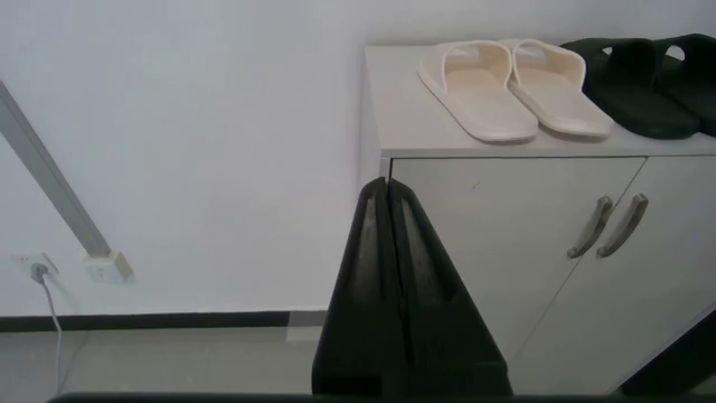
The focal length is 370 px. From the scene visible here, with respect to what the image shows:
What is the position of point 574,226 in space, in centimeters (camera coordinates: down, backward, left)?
(2.4, -44.6, -27.3)

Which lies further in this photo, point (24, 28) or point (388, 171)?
point (24, 28)

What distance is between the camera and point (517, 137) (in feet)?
1.168

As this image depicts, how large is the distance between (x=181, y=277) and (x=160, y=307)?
15.7 centimetres

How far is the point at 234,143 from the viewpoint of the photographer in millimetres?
698

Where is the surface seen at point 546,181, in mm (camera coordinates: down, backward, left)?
(-27, -396, -211)

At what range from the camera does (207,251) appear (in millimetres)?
873

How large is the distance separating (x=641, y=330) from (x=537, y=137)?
49.3 centimetres

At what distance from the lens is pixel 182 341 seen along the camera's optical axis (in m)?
1.039

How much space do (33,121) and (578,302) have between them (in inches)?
38.68

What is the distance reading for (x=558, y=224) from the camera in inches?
17.36

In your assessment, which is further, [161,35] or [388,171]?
[161,35]

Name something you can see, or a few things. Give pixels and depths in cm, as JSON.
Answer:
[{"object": "cabinet", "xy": [491, 234], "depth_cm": 44.5}]

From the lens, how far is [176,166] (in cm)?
72.2

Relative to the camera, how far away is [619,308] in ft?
1.885

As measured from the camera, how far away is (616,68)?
0.471m

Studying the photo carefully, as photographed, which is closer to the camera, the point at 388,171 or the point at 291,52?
the point at 388,171

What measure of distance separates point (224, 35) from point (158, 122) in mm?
211
